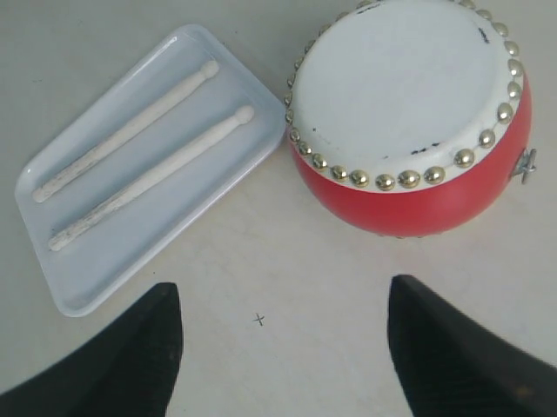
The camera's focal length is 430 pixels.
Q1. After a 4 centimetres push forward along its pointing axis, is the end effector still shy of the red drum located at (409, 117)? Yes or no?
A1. yes

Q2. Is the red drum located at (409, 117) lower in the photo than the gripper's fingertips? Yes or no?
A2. no

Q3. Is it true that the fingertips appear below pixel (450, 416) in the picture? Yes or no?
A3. no

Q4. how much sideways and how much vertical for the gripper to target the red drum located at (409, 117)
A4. right by 6.4 centimetres, up by 3.4 centimetres

